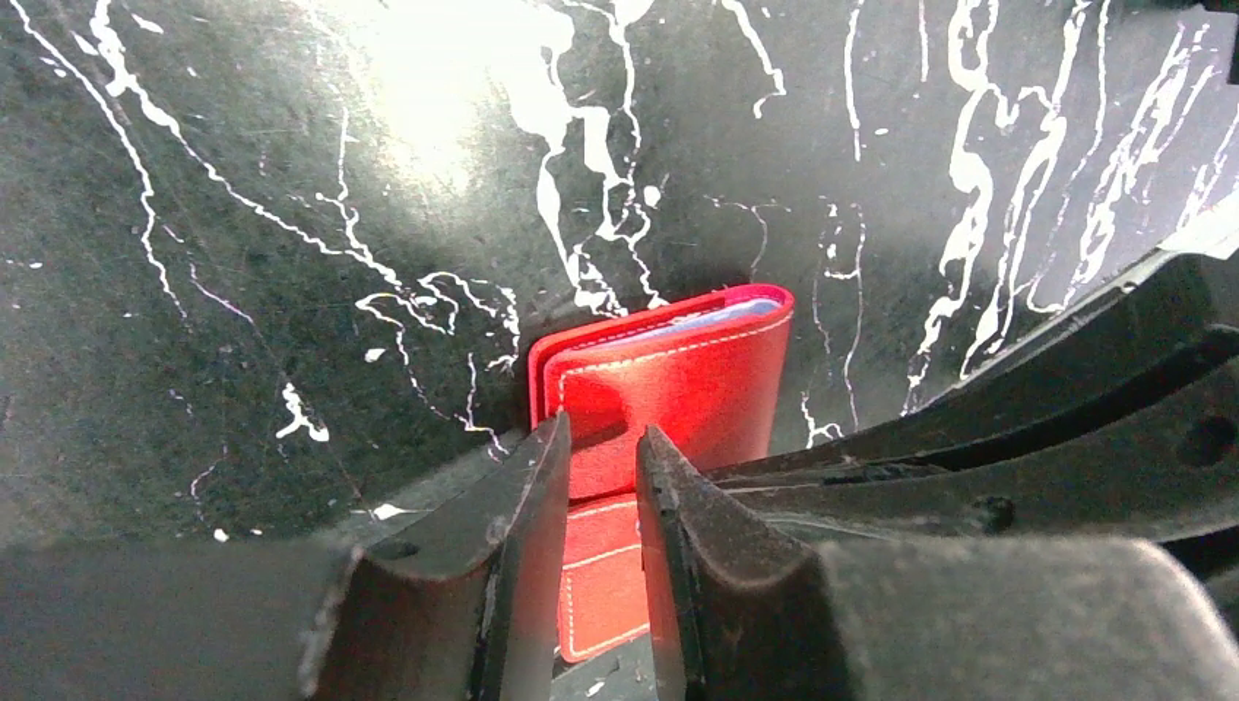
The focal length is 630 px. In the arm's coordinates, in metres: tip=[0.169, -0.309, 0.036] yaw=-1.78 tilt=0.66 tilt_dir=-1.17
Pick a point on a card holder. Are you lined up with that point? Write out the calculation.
Card holder: pixel (672, 368)
Spot straight below the gripper: (589, 423)
Gap right in the picture ≈ 0.023 m
Gap up in the picture ≈ 0.009 m
Picture right, in the arm's axes = (cos(yaw), sin(yaw)) = (cos(-1.78), sin(-1.78)) = (-0.208, -0.978)
Picture up, in the arm's axes = (-sin(yaw), cos(yaw)) = (0.978, -0.208)
Move = gap right × picture right + gap up × picture up = 0.023 × (-0.208, -0.978) + 0.009 × (0.978, -0.208) = (0.004, -0.024) m
New position = tip + move = (0.169, -0.309) + (0.004, -0.024) = (0.173, -0.333) m
Distance to move = √(0.004² + (-0.024)²) = 0.024 m
Lined up (within 0.02 m)? 0.024 ≥ 0.02, so no
